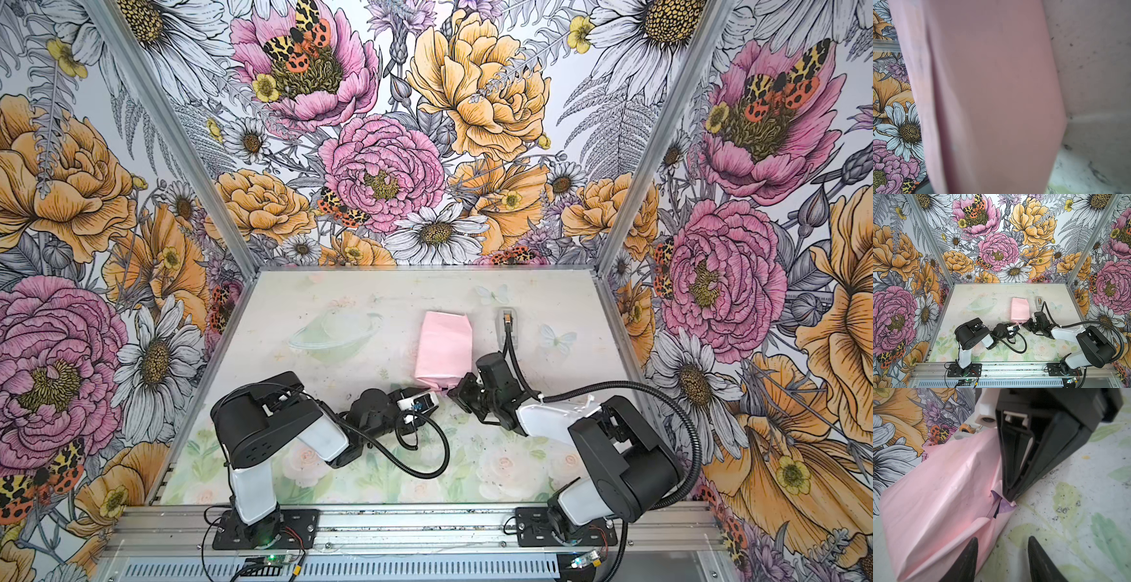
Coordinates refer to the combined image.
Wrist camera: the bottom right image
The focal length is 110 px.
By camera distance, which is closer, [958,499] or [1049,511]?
[958,499]

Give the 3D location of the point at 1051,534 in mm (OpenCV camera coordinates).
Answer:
(51, 48, 114)

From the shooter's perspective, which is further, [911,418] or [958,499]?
[911,418]

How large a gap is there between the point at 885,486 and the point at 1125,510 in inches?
24.06

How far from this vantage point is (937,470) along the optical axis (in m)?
0.131

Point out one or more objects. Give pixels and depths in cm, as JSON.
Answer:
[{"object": "small grey tape dispenser", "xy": [966, 430], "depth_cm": 30.5}]

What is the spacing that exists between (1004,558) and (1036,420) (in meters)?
0.126

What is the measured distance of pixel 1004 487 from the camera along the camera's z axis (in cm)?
11.1

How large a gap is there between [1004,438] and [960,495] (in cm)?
6.0

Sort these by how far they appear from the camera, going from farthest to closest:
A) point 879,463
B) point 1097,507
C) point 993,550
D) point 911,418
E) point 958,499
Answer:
point 911,418
point 879,463
point 993,550
point 1097,507
point 958,499

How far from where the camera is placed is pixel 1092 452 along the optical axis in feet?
0.474

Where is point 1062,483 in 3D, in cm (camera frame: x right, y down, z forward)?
(7.8, -0.2, 13.9)

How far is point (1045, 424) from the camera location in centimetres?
6.1

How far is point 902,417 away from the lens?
1.355 feet

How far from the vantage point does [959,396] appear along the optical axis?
0.585 m

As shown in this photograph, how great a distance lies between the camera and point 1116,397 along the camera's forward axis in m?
0.069

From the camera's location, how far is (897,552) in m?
0.080

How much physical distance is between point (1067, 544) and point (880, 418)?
1.995 ft
